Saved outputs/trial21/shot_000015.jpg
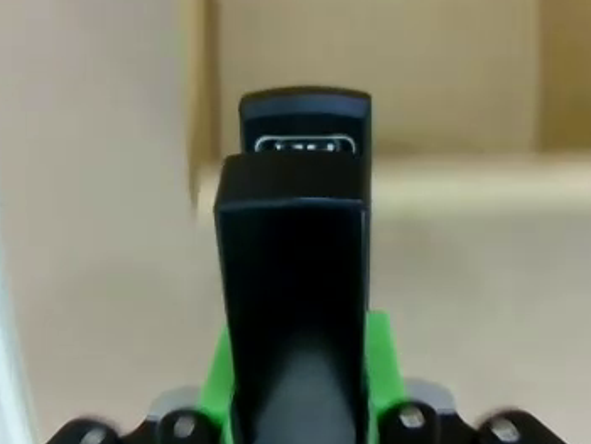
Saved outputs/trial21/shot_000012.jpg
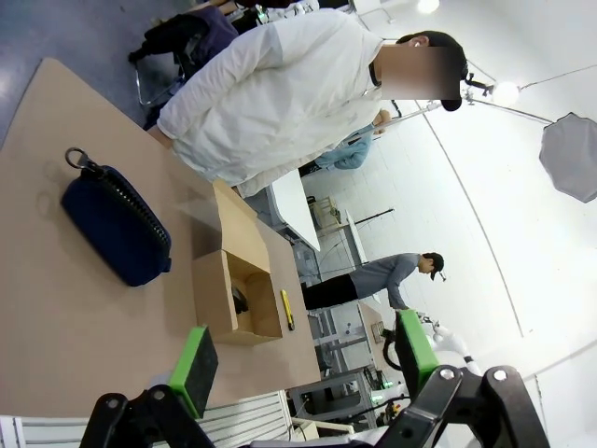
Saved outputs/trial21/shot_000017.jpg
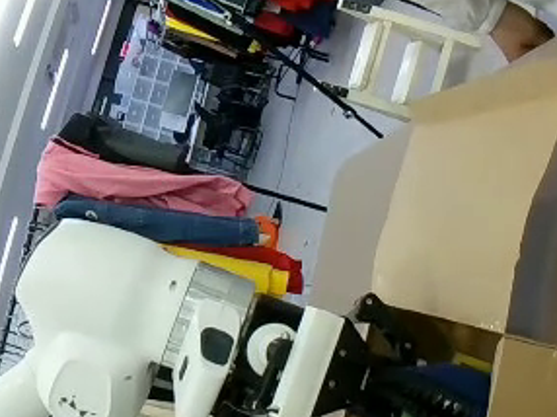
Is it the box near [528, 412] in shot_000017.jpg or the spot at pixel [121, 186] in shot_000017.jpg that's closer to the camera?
box near [528, 412] in shot_000017.jpg
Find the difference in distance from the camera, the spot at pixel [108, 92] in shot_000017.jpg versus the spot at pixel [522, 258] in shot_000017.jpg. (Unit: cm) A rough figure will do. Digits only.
466
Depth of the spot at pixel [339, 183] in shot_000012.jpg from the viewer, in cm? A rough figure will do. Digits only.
498
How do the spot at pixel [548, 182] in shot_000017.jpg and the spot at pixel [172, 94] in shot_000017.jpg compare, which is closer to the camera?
spot at pixel [548, 182] in shot_000017.jpg
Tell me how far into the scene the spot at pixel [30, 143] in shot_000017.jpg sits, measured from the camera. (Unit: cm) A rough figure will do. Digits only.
522
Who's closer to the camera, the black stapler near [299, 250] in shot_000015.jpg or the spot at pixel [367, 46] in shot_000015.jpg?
black stapler near [299, 250] in shot_000015.jpg
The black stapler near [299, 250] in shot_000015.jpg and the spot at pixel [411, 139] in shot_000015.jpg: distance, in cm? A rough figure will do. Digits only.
22
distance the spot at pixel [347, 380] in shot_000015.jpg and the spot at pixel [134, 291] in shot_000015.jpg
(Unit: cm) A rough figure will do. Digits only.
24
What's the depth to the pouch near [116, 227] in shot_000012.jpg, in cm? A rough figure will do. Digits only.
47
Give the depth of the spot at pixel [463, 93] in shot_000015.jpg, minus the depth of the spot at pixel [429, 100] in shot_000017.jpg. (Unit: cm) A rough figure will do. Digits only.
-34
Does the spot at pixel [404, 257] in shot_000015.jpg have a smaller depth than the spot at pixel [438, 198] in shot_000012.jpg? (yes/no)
Yes
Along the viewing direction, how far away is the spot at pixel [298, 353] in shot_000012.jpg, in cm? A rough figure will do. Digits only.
110
